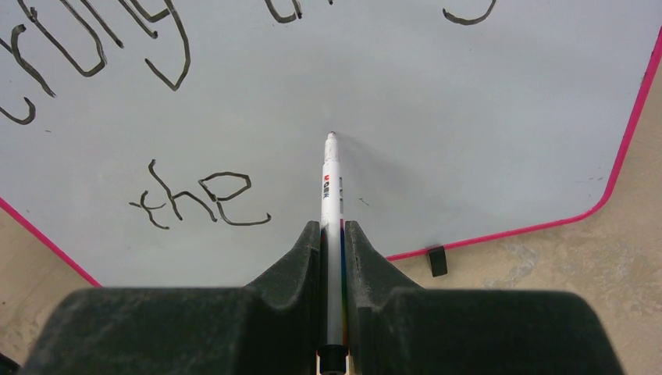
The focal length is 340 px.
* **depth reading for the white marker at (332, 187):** 5.9 inches
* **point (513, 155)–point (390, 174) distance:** 3.2 inches
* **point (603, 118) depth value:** 8.2 inches
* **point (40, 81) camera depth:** 7.0 inches
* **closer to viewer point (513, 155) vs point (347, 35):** point (347, 35)
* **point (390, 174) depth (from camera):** 9.0 inches
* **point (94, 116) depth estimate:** 7.5 inches
